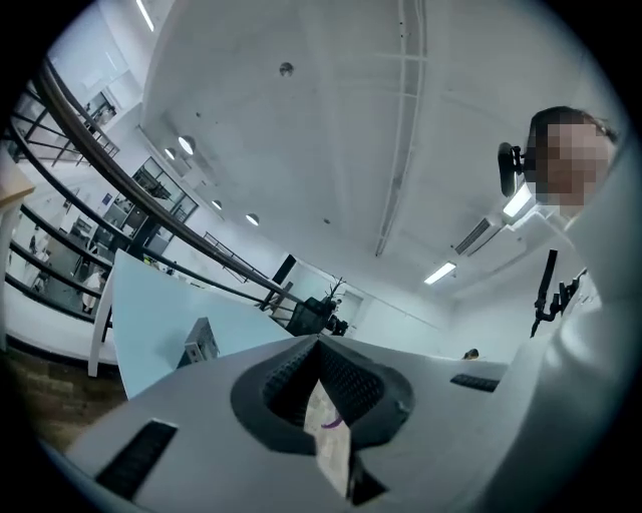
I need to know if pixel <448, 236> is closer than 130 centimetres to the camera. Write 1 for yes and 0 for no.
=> 0
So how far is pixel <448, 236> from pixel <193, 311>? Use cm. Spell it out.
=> three hundred ninety-three centimetres
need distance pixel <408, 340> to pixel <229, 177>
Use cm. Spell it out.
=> seven hundred ninety-four centimetres
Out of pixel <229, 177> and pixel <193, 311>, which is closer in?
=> pixel <193, 311>
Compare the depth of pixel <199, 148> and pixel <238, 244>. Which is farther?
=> pixel <238, 244>
